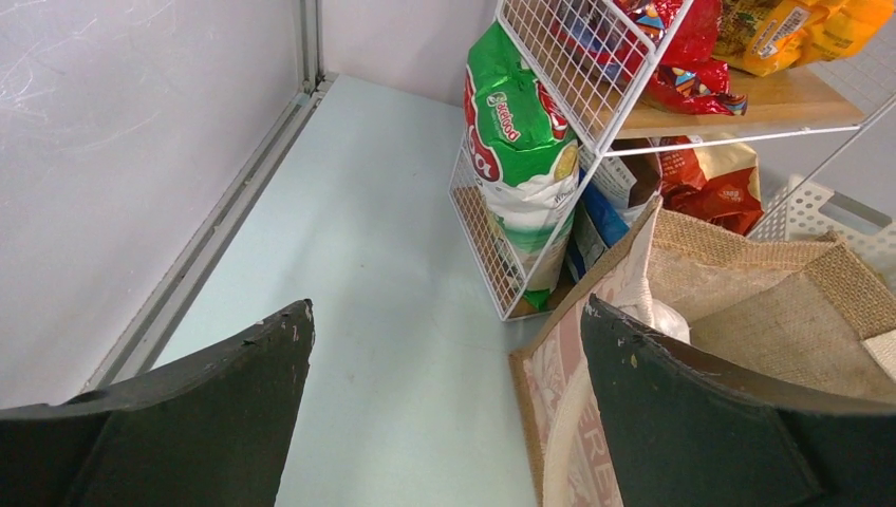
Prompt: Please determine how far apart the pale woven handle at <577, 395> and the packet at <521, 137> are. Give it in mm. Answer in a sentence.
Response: The distance is about 192 mm.

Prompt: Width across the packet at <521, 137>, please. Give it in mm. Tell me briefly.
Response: Maybe 88 mm.

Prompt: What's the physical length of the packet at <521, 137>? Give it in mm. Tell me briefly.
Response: Around 245 mm long.

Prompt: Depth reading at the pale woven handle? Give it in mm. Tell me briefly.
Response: 334 mm.

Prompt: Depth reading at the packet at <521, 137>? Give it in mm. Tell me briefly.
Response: Close to 320 mm.

